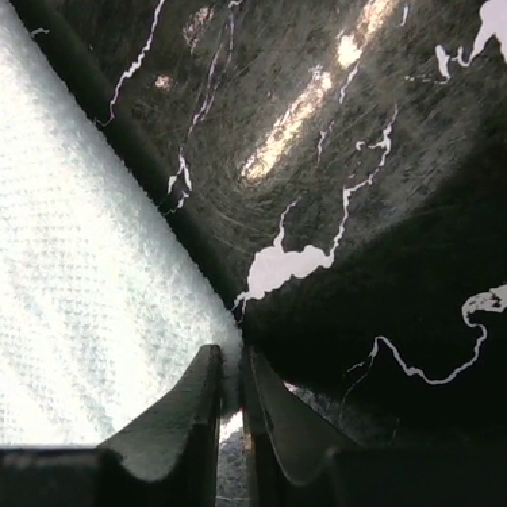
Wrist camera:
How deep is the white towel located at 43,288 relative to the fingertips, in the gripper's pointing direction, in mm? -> 48 mm.
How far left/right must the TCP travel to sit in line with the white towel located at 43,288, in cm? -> 7.1 cm to the left.
